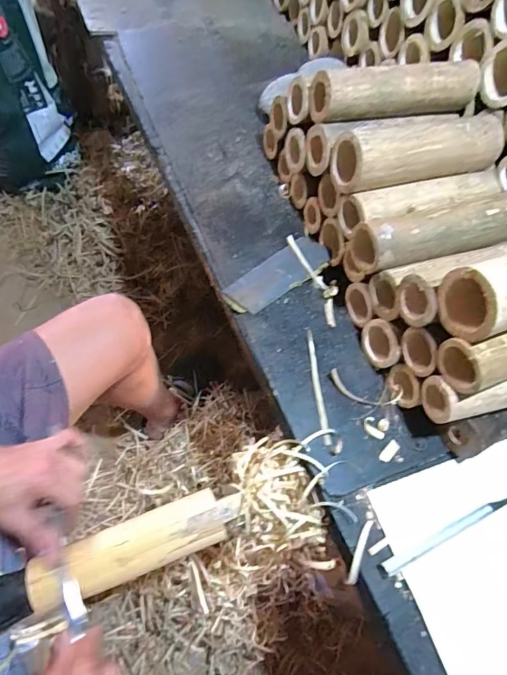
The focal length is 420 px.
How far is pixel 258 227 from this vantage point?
1.790ft

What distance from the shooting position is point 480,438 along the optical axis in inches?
15.80

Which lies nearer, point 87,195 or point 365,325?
point 365,325

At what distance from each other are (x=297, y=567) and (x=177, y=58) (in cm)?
85.9

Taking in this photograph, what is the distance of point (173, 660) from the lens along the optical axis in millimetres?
748

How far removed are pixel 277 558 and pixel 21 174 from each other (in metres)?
1.127

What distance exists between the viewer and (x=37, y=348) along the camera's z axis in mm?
470

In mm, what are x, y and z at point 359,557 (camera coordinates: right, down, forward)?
(96, 201, 372)

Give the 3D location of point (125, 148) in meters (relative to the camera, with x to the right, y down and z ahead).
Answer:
(-0.343, -0.497, 1.137)

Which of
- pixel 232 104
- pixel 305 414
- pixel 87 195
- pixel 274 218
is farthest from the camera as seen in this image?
pixel 87 195

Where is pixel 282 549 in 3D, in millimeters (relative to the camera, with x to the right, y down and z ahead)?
(47, 345, 658)

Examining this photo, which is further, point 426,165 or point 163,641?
point 163,641

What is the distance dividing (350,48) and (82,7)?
444mm

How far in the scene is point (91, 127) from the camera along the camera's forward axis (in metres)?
1.237

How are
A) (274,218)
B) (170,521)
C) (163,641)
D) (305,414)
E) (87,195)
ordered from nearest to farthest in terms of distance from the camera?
1. (170,521)
2. (305,414)
3. (274,218)
4. (163,641)
5. (87,195)

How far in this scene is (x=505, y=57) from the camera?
18.44 inches

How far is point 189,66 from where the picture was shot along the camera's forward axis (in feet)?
2.217

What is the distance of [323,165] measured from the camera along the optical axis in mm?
482

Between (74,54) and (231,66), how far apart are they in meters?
0.651

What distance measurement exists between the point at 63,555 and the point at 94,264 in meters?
0.867

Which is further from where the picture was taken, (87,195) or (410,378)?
(87,195)

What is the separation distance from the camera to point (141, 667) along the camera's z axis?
0.728 metres

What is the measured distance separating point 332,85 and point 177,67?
342mm
